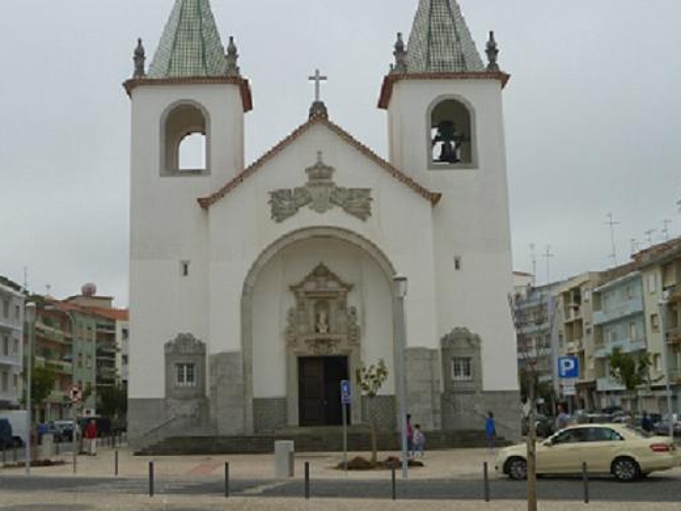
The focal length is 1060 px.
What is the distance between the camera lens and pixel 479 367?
40.4 meters

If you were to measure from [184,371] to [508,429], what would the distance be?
12469mm

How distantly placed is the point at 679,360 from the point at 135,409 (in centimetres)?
3899

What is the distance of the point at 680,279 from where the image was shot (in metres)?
65.6

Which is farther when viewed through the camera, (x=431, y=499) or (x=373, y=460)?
(x=373, y=460)

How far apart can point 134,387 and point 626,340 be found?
4723 centimetres

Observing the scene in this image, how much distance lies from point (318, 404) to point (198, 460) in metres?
7.80

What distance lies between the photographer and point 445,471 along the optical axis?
27.7 metres

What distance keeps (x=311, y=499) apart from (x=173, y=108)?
25.8 metres

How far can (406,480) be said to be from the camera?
80.6 ft

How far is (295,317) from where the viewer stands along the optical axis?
41.5 m

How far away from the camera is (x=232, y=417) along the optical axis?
126ft

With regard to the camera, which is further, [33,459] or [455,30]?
[455,30]

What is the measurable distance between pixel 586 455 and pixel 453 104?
22628mm

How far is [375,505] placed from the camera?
18.2 meters

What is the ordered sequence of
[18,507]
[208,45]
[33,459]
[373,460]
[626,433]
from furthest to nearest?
1. [208,45]
2. [33,459]
3. [373,460]
4. [626,433]
5. [18,507]

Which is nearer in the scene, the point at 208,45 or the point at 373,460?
the point at 373,460

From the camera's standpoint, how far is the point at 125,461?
114ft

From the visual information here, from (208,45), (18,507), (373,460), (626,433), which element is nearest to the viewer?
(18,507)

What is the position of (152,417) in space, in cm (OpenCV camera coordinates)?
(-713, 614, 3980)

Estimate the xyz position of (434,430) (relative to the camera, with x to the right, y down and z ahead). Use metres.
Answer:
(3.41, 6.38, 38.79)

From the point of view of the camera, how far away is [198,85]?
4236 centimetres

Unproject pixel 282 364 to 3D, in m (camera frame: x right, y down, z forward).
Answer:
(-2.27, 4.25, 41.02)
